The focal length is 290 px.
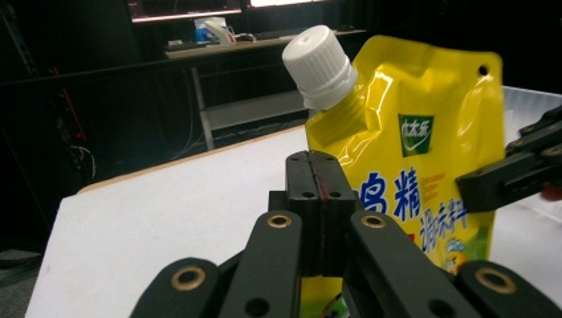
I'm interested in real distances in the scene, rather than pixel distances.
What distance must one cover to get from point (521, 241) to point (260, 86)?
64.24 inches

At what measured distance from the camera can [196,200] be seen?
1.318 feet

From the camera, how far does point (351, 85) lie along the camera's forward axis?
4.55 inches

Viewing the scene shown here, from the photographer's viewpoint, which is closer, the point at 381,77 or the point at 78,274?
the point at 381,77

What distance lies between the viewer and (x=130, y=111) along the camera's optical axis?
1594 mm

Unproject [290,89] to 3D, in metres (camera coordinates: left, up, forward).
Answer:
(-0.062, 0.445, 1.836)

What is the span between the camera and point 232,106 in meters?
1.745

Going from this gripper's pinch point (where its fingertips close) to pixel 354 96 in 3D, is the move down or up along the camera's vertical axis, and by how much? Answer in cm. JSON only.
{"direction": "up", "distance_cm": 3.3}

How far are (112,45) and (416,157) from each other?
1.488 meters

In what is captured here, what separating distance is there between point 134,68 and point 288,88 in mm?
1005

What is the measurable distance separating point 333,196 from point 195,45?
1391 mm

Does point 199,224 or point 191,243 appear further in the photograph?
point 199,224

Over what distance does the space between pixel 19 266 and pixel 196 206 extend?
1.295 meters

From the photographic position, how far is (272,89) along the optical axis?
180.8cm

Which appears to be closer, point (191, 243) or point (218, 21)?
point (191, 243)

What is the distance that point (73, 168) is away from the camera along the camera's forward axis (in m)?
1.409

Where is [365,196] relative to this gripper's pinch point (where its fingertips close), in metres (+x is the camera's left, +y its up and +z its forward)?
(-0.024, -0.008, 0.003)

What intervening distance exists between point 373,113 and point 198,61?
113.8 cm

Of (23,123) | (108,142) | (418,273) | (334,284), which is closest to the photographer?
(418,273)

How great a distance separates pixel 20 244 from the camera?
115.8cm

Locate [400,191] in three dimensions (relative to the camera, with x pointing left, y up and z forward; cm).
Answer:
(-5.5, -1.5, 13.2)

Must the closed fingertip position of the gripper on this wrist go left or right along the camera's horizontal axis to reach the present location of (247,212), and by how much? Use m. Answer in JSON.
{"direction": "left", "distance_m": 0.053}

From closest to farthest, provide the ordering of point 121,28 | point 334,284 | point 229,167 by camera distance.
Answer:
point 334,284 < point 229,167 < point 121,28

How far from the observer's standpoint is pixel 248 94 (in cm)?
178.0

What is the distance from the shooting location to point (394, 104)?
12.5 cm

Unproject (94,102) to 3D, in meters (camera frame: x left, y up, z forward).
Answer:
(1.055, 0.321, 1.617)

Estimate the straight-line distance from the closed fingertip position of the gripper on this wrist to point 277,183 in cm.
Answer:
31.1
